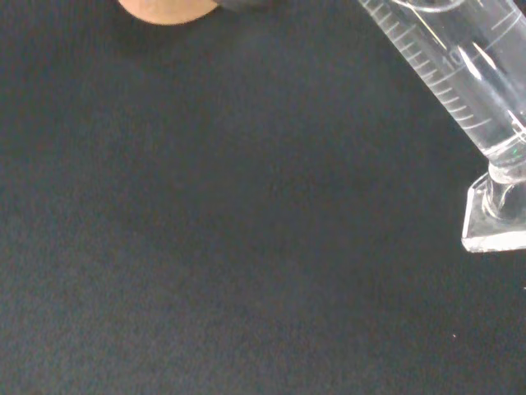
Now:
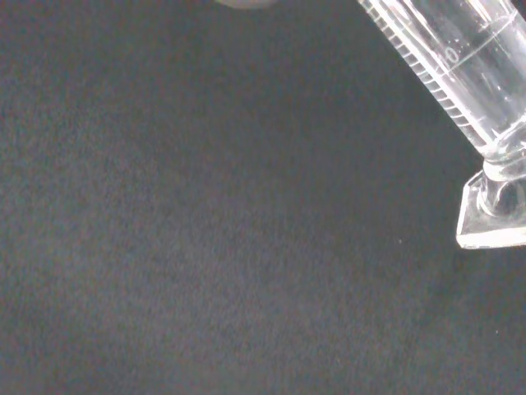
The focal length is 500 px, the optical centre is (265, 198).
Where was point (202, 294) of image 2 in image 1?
out of view
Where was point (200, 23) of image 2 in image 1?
[203, 108]
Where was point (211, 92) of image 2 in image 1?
[215, 173]
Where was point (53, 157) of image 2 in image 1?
[52, 253]
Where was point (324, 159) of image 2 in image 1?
[341, 235]
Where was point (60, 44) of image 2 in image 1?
[70, 140]
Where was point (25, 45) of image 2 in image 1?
[37, 145]
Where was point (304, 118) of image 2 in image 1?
[315, 192]
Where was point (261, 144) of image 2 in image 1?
[269, 223]
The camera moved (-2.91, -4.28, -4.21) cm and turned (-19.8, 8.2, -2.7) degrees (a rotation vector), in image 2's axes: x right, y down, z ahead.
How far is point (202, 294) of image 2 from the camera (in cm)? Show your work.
Match in image 1: out of view, so can't triangulate
Depth ≈ 29.0 cm
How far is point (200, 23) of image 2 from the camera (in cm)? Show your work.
Match in image 1: (203, 108)
Lens distortion: small
Corrected for the turn = (203, 108) rotated by (19.8, -8.2, 2.7) degrees = (123, -103)
Disparity in y = -103 - 23 = -126 px
Pixels from centre = -103 - 198 = -301 px
Depth = (focal length · move down - pixels from centre · move ahead) / disparity = (500 · (-4.28) - (-301) · (-4.21)) / (-126) = (-2140 - 1267.21) / (-126) = -3407.21 / (-126) = 27.0 cm
